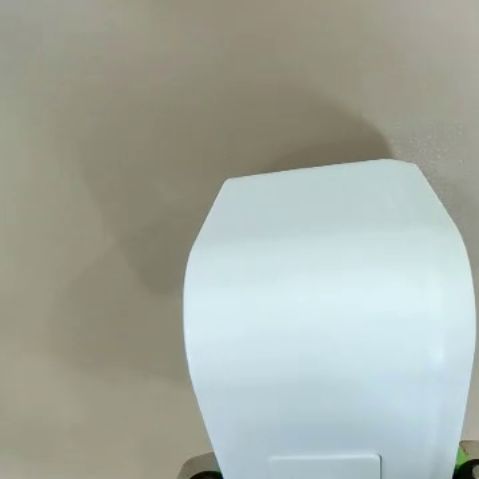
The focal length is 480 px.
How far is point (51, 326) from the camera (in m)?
0.156
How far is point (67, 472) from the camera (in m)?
0.199
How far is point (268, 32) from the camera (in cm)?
11.4
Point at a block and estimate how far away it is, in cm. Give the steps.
Position in the image: (331, 335)
Edges: (192, 383), (472, 363)
Apparent span = √((472 - 192)² + (383 - 363)²) = 281 px
Real span ≈ 4.6 cm
Distance = focal length · real span / apparent span = 480 · 4.6 / 281 = 7.9 cm
